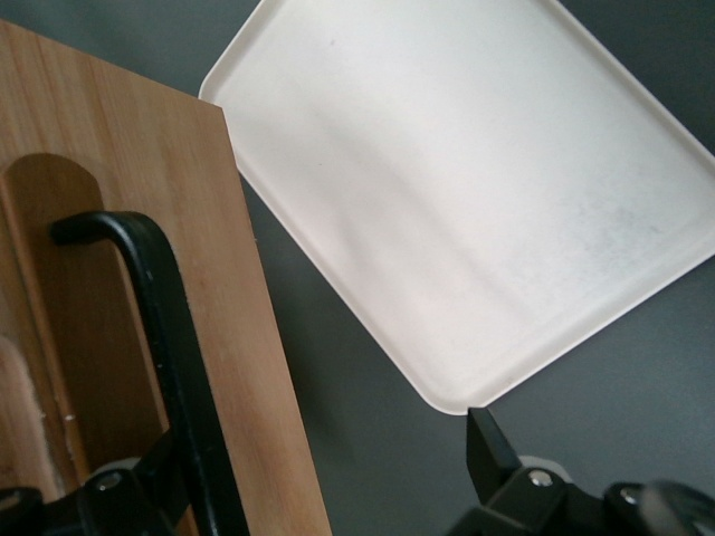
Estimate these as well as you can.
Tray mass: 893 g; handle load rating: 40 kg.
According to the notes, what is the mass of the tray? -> The tray's mass is 893 g.
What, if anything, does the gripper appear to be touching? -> Apparently the black handle and the tray's corner, though contact isn't clear
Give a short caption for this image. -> Pale tray beside a wooden piece with black handle
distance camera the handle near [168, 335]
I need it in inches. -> 4.5 inches.
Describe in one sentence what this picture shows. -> A wooden piece with a curved black handle and a pale, shallow tray are seen from above on a dark grey surface, with black gripper parts along the bottom edge.
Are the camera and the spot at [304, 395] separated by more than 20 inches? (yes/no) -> No.
